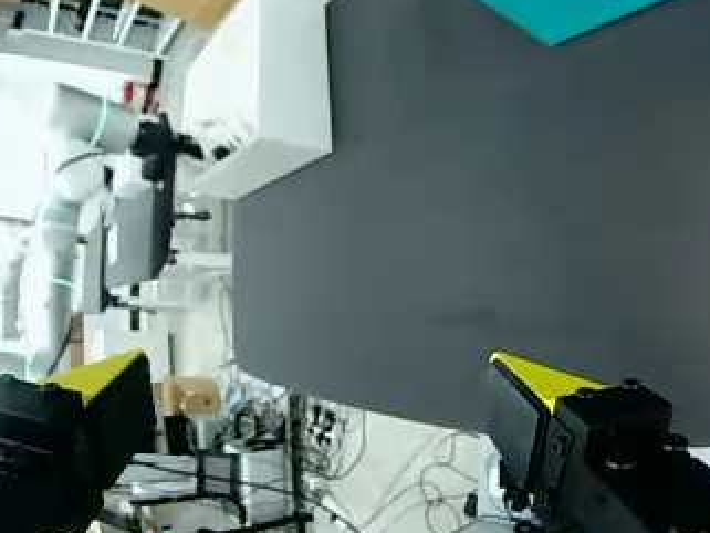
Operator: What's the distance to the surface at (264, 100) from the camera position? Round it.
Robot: ~67 cm.
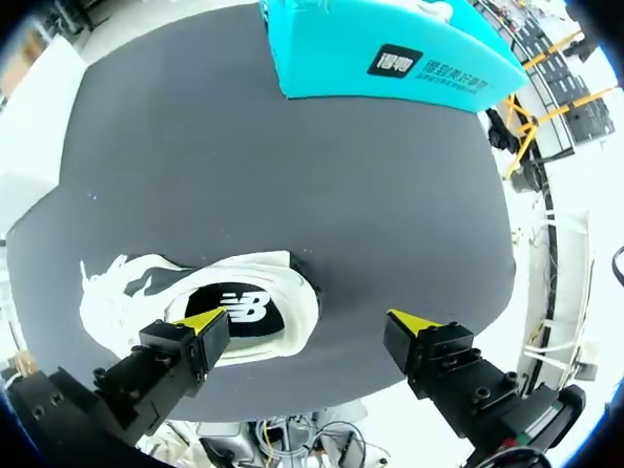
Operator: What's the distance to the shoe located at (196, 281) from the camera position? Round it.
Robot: ~14 cm.
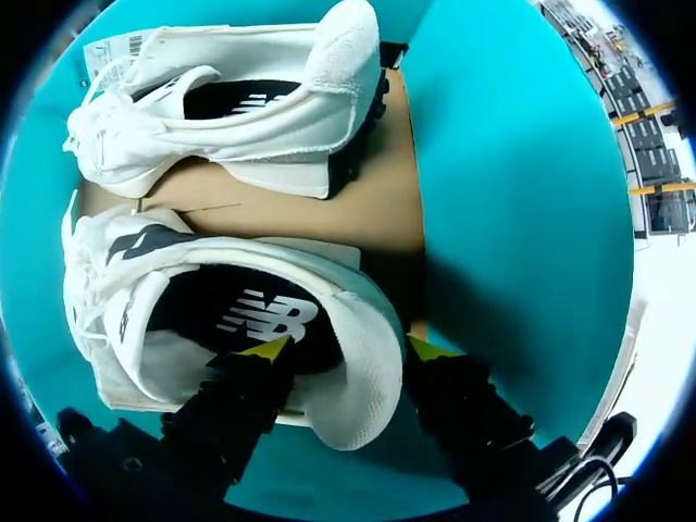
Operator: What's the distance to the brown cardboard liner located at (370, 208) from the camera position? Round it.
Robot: ~17 cm.
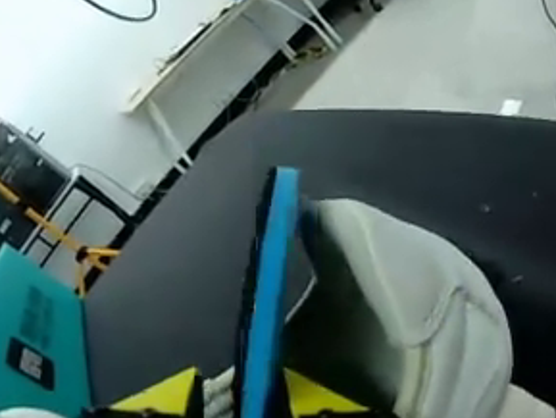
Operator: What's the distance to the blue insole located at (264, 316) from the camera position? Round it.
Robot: ~10 cm.
